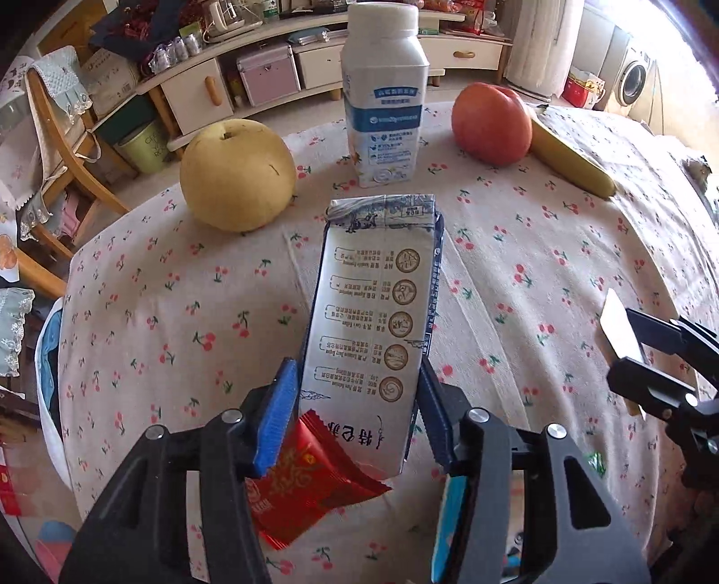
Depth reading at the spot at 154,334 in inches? ~6.3 in
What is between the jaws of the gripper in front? A white carton and a red packet
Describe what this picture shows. A black gripper reaches over a table with a cherry-print cloth, where there are fruits, a white bottle, a carton and a red packet.
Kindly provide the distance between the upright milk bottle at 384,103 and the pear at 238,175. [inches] ~3.8 in
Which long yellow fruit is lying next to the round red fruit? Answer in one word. Banana
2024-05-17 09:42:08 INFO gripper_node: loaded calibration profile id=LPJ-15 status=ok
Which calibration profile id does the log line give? LPJ-15
